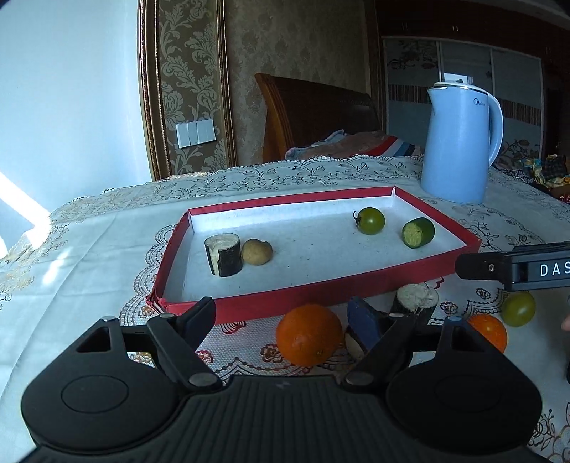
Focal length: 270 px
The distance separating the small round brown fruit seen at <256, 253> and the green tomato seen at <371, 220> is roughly 14 centimetres.
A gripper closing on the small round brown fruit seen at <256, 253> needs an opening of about 3 centimetres.
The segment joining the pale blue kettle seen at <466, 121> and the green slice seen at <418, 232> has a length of 29 centimetres.
